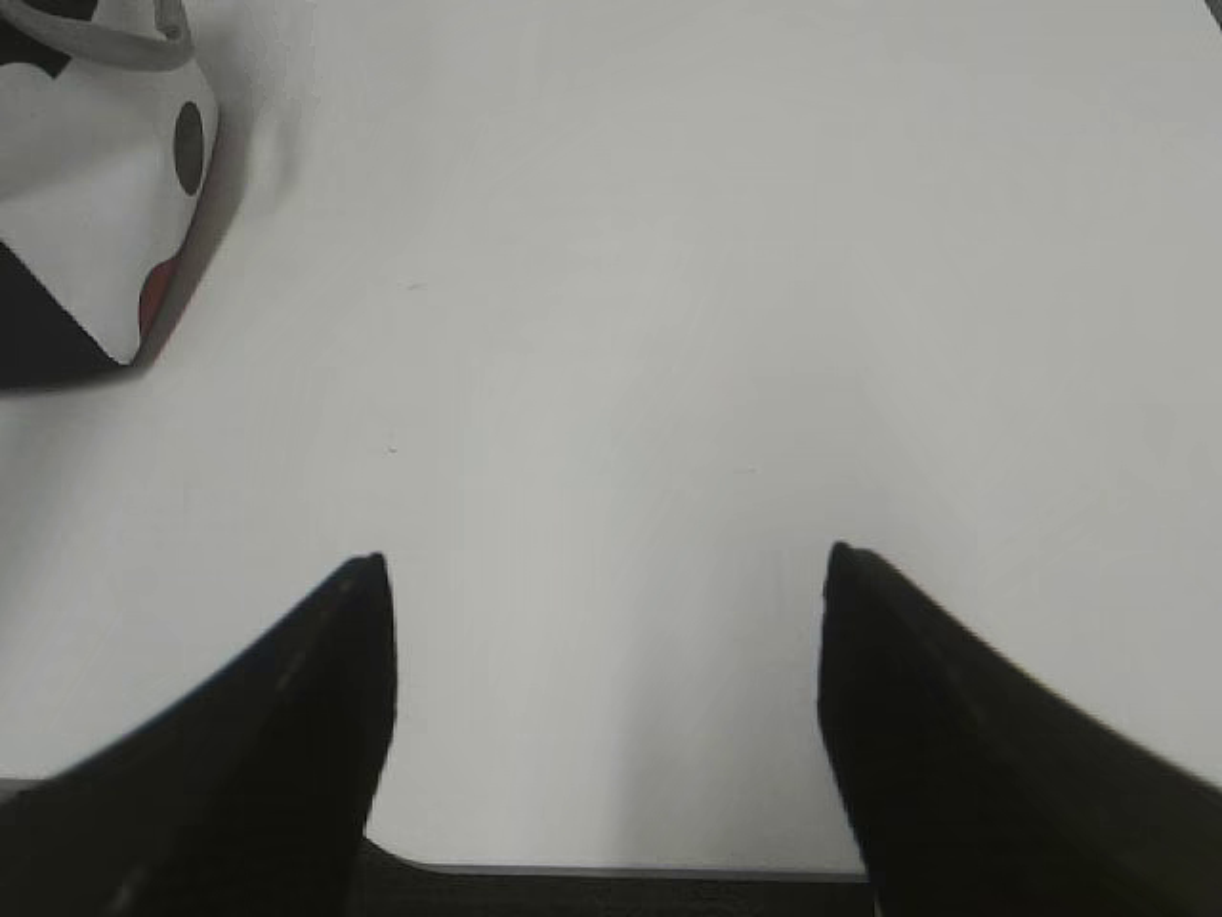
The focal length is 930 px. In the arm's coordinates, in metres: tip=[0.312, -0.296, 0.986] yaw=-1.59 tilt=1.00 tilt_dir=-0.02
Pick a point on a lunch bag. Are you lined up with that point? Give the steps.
Lunch bag: at (96, 191)
Spot straight below the gripper: (602, 871)
Gap right in the picture ≈ -0.225 m
Gap up in the picture ≈ 0.281 m
Picture right, in the arm's axes = (cos(yaw), sin(yaw)) = (cos(-1.59), sin(-1.59)) = (-0.019, -1.000)
Picture up, in the arm's axes = (-sin(yaw), cos(yaw)) = (1.000, -0.019)
Move = gap right * picture right + gap up * picture up = -0.225 * (-0.019, -1.000) + 0.281 * (1.000, -0.019) = (0.285, 0.220) m
Goal = tip + move = (0.312, -0.296) + (0.285, 0.220) = (0.597, -0.076) m
Distance to move = sqrt(0.285^2 + 0.220^2) = 0.360 m
Lined up (within 0.02 m)? 0.360 >= 0.02, so no
